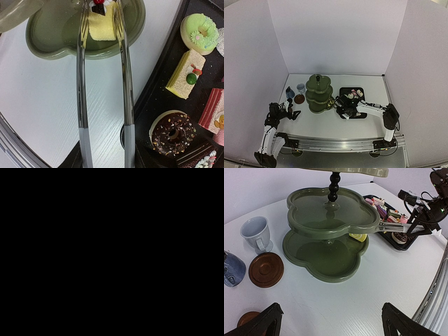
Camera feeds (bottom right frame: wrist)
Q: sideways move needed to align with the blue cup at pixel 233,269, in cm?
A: 26.4 centimeters to the left
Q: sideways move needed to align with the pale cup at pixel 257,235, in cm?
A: 18.8 centimeters to the left
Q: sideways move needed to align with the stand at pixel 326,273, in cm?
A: 1.8 centimeters to the left
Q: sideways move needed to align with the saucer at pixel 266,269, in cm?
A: 18.7 centimeters to the left
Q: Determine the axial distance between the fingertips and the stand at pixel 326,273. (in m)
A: 0.194 meters
